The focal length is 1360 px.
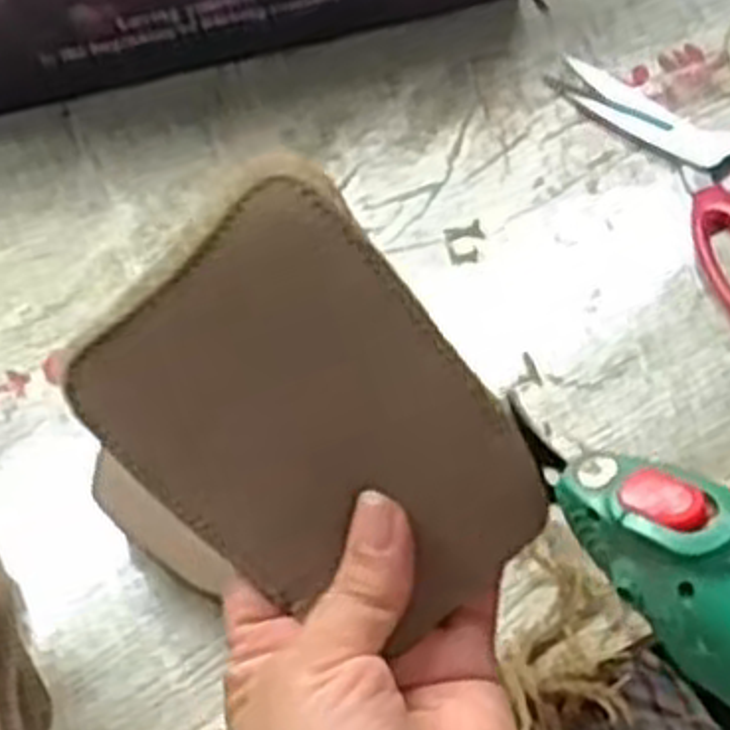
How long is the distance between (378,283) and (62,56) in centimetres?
32.1

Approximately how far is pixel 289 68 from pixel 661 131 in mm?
175

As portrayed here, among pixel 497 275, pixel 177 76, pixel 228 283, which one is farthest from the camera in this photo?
pixel 177 76

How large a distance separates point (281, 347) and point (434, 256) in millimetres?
221

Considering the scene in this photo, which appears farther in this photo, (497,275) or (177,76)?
(177,76)

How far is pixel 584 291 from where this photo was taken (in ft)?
1.81

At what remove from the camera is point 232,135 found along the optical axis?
2.054 feet

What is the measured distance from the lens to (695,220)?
561mm

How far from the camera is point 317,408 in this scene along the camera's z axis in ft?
1.18

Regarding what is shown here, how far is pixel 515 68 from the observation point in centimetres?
62.8

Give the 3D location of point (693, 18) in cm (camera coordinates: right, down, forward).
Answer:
(15.4, -16.1, 63.4)

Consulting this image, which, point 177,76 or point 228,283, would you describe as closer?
point 228,283

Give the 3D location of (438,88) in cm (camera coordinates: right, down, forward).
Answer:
(3.4, -12.5, 62.6)

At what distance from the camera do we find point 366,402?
35.7cm

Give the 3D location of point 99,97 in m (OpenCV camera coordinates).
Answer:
(-0.118, -0.119, 0.643)

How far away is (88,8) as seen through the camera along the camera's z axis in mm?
602

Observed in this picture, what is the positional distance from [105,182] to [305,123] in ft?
0.30

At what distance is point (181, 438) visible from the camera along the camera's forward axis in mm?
368

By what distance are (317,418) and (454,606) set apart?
6.7 cm

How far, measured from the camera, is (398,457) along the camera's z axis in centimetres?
36.1

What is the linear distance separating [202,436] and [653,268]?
0.835 feet

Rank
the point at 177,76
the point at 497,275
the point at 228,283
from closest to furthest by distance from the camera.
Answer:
1. the point at 228,283
2. the point at 497,275
3. the point at 177,76
